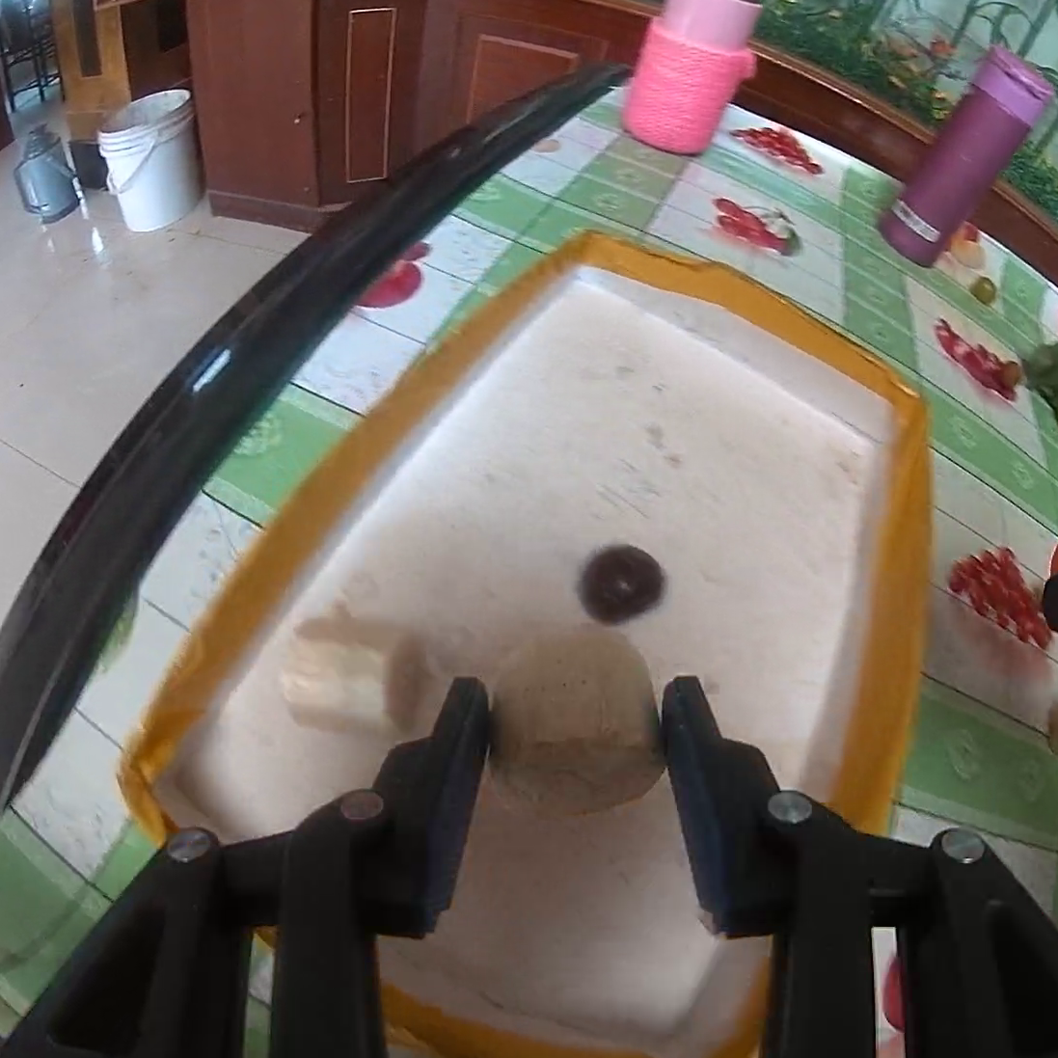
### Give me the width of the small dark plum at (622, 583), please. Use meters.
0.029 meters

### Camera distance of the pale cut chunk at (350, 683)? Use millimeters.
144 millimeters

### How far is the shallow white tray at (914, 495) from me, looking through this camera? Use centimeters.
21.5 centimeters

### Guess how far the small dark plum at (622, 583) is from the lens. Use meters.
0.189 meters

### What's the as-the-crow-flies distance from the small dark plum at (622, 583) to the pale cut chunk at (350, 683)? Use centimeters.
9.0 centimeters

